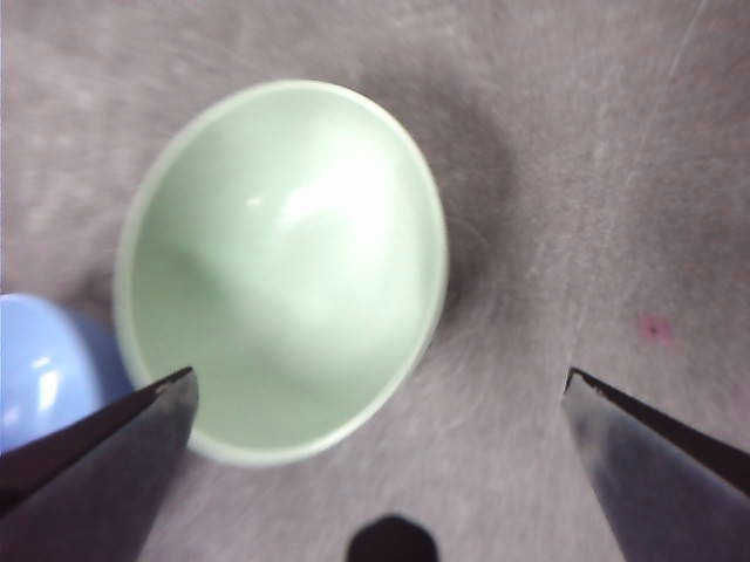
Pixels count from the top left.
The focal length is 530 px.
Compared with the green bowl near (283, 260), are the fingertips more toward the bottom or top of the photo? bottom
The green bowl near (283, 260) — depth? 9.6 inches
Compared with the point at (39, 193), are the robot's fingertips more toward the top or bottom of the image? bottom
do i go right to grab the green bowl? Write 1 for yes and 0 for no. 0
